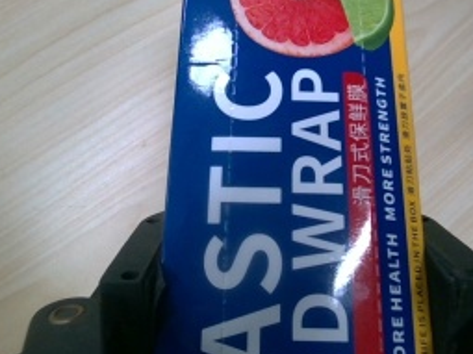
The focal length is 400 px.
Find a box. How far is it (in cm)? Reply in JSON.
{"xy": [288, 177], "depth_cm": 9.1}
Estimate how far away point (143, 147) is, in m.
0.259
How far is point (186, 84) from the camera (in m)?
0.098
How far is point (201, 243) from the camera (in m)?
0.087
